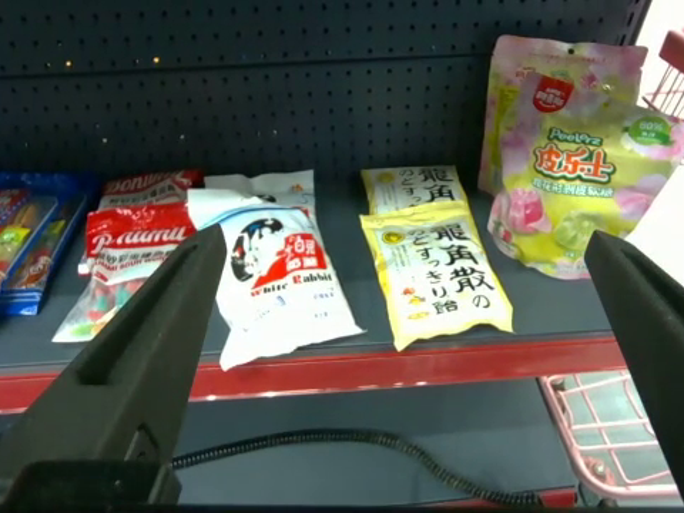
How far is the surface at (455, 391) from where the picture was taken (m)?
0.824 m

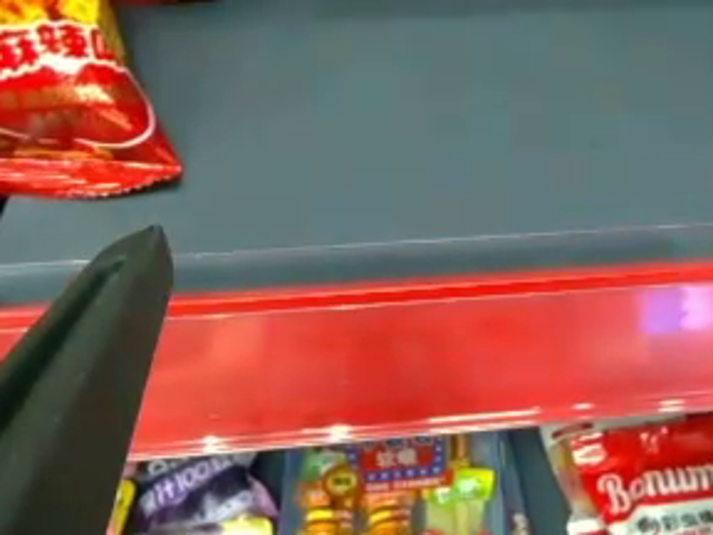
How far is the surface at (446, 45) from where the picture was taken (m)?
0.277 m

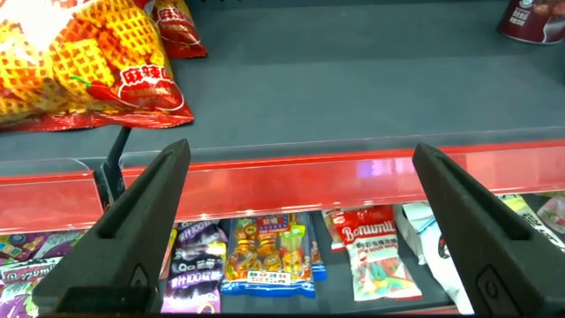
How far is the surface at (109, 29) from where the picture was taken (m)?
0.191 m

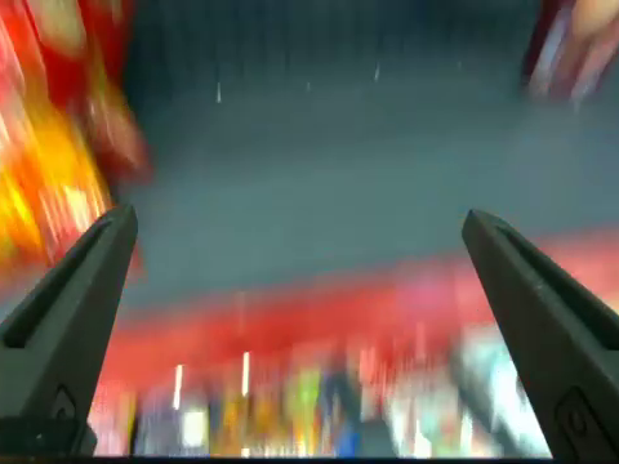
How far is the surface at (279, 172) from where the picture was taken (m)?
0.324 m

